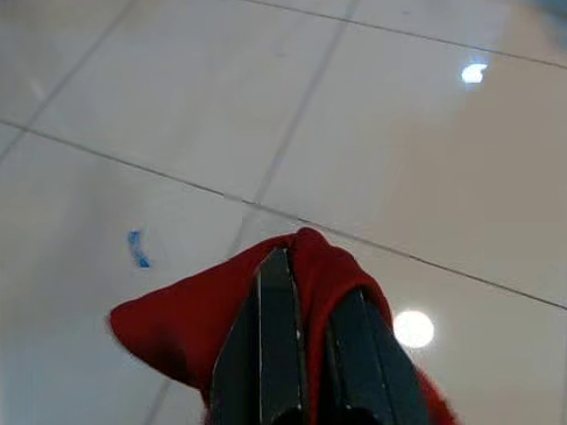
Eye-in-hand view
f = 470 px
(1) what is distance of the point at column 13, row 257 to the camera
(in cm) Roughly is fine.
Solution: about 87 centimetres
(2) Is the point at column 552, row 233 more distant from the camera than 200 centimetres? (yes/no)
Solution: no
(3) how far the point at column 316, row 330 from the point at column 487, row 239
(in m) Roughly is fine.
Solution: about 0.89 metres
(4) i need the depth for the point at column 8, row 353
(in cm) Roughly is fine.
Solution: about 80 centimetres
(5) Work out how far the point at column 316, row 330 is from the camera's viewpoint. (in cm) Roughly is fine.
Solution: about 8 centimetres
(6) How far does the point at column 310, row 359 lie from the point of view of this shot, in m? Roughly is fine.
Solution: about 0.07 metres
